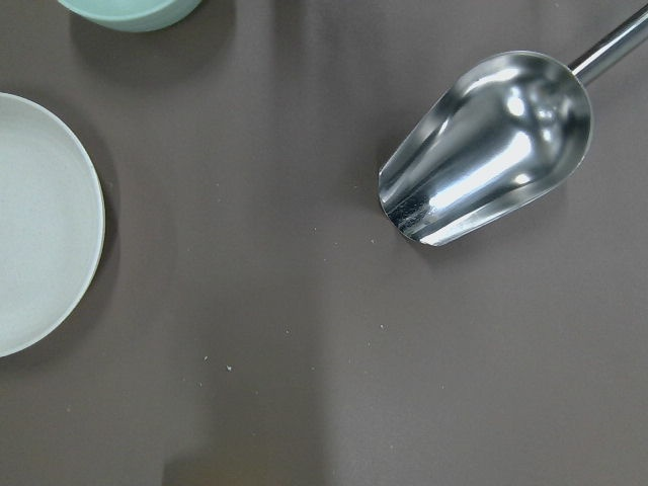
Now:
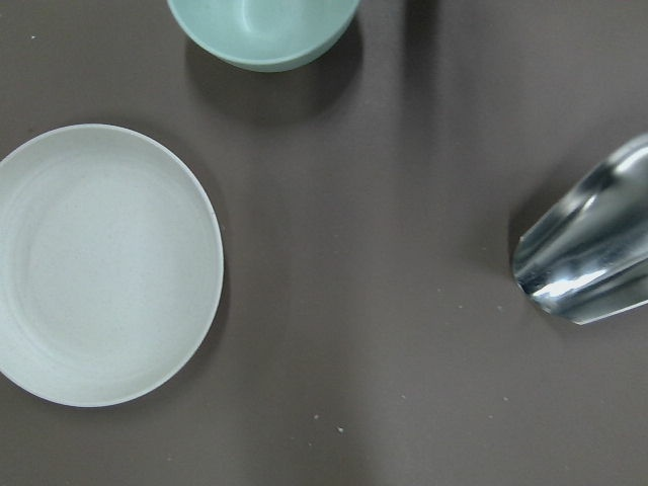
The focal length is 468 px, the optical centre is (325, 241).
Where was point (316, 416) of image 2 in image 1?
[206, 357]
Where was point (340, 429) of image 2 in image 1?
[229, 368]
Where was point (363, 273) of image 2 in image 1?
[245, 218]
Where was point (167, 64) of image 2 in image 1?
[54, 35]
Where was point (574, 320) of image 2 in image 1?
[434, 244]
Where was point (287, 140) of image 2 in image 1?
[168, 98]
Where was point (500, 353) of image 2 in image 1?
[375, 284]
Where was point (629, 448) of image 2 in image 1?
[500, 364]
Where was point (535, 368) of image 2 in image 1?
[408, 295]
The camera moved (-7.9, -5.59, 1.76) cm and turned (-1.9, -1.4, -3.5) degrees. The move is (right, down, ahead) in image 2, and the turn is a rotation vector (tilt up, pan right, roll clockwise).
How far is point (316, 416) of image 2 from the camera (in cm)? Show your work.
Same point in image 1: (206, 357)
Lens distortion: small
With the camera's turn undone = (206, 357) rotated by (1.9, 1.4, 3.5) degrees = (213, 333)
Disparity in x = 213 - 316 = -103 px
Pixels from centre = 213 - 325 = -112 px
Depth = (focal length * move right - pixels from centre * move ahead) / disparity = (468 * (-7.9) - (-112) * 1.76) / (-103) = (-3697.2 - (-197.12)) / (-103) = -3500.08 / (-103) = 34.0 cm
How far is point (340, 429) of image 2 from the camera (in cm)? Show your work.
Same point in image 1: (229, 368)
Lens distortion: small
With the camera's turn undone = (229, 368) rotated by (1.9, 1.4, 3.5) degrees = (235, 345)
Disparity in x = 235 - 340 = -105 px
Pixels from centre = 235 - 325 = -90 px
Depth = (focal length * move right - pixels from centre * move ahead) / disparity = (468 * (-7.9) - (-90) * 1.76) / (-105) = (-3697.2 - (-158.4)) / (-105) = -3538.8 / (-105) = 33.7 cm
